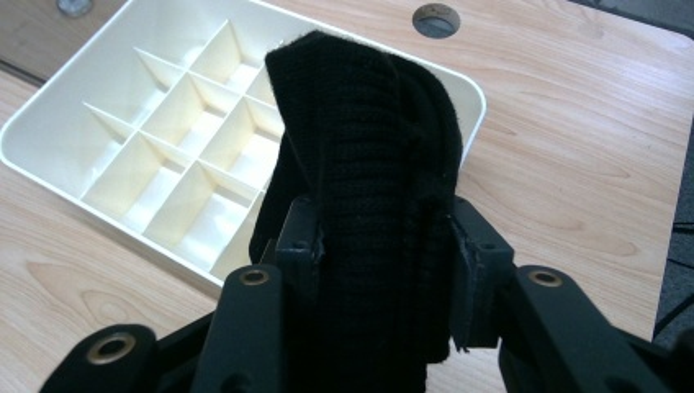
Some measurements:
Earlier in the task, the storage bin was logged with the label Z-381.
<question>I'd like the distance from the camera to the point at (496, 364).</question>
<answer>248 millimetres</answer>
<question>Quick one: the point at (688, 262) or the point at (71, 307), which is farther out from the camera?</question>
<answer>the point at (688, 262)</answer>
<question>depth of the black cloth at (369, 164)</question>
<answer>75 millimetres</answer>
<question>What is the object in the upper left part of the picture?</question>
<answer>It is an off-white plastic tray divided into compartments.</answer>
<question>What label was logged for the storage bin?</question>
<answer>Z-381</answer>
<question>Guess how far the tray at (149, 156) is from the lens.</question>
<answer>296 millimetres</answer>
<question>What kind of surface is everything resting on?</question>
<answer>It is a table or desk with a light wood-grain top.</answer>
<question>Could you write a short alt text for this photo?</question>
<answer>A robot gripper holds a black ribbed knit item in front of a divided off-white tray on a wooden table.</answer>
